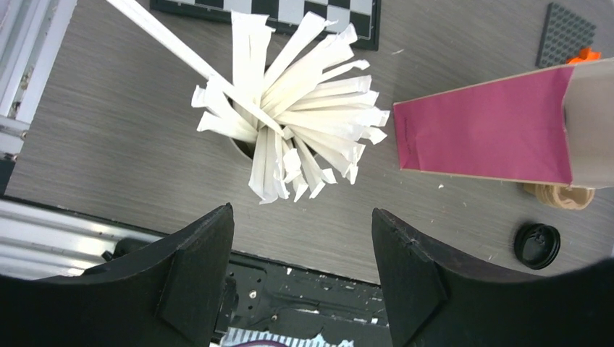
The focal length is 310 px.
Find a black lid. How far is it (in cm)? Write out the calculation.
Pixel: (538, 236)
Opposite edges: (514, 246), (560, 246)
Span in pixels = 560 - 514 = 46 px
Real span ≈ 9.3 cm
Depth = focal length * real span / span in pixels = 310 * 9.3 / 46 = 62.7 cm
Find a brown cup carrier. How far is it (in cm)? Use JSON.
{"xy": [568, 198], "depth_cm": 55.6}
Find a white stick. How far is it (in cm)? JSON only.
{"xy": [143, 18], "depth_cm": 19.2}
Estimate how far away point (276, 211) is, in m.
0.461
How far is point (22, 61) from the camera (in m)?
0.369
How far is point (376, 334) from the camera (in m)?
0.521
